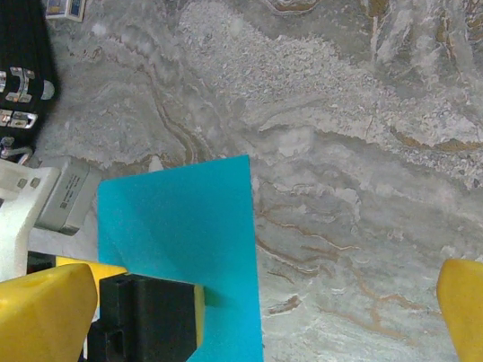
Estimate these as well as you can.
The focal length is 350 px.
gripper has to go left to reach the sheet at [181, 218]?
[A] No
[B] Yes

B

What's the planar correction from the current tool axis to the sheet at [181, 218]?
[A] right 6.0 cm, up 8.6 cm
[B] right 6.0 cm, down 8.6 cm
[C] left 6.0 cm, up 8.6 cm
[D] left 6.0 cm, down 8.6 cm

D

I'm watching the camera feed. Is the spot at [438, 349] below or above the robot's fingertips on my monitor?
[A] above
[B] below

B

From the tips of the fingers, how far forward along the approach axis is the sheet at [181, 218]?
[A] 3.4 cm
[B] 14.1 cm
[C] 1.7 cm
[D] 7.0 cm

B

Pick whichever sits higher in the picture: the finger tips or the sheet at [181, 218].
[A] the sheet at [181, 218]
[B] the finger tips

A

